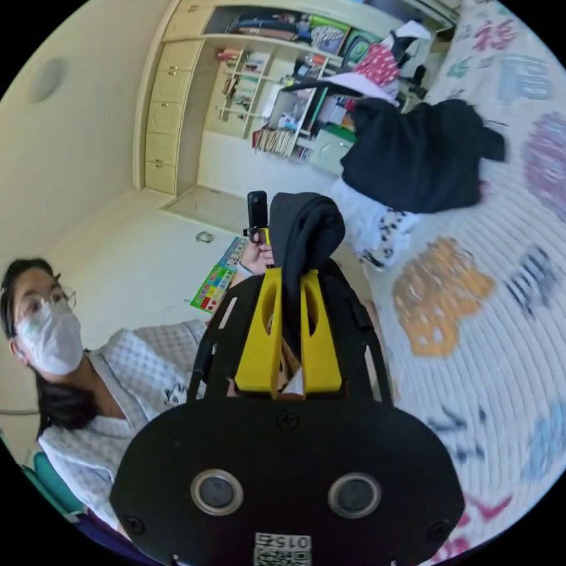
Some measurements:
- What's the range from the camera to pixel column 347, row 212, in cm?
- 33 cm
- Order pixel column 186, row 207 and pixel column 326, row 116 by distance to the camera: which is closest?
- Pixel column 326, row 116
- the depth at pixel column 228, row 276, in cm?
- 158 cm
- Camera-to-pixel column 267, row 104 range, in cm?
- 159 cm
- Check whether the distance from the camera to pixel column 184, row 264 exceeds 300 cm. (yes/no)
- No
